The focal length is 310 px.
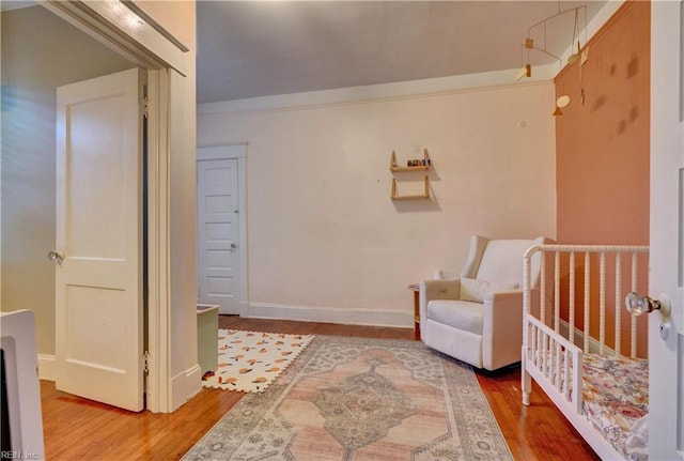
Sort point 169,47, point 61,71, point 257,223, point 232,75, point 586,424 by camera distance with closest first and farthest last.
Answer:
1. point 586,424
2. point 169,47
3. point 61,71
4. point 232,75
5. point 257,223

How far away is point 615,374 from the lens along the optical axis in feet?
4.92

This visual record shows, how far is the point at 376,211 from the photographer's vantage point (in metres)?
3.41

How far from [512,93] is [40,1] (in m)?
3.46

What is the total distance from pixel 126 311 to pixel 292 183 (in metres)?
2.23

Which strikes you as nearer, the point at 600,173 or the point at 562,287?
the point at 600,173

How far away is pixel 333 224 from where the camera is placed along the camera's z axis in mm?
3521

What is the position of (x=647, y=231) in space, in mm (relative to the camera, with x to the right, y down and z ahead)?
(1774, 6, 1794)

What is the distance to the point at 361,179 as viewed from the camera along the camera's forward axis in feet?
11.3

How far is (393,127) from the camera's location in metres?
3.35

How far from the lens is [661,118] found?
0.75m

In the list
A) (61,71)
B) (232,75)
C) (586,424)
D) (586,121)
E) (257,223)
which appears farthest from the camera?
(257,223)

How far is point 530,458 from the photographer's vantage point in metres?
1.37

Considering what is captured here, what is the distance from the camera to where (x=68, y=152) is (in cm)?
187

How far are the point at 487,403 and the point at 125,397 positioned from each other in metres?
2.08

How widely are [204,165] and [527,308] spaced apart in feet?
12.2

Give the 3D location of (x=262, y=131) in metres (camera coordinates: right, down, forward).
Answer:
(-0.95, -1.19, 3.70)

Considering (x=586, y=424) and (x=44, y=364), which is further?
(x=44, y=364)

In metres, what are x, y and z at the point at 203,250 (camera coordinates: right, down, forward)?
(-1.74, 0.25, 3.87)

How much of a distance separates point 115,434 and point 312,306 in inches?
85.9

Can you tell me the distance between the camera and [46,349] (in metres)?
2.13

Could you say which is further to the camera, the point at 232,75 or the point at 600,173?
the point at 232,75

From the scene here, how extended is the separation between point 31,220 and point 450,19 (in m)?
3.33
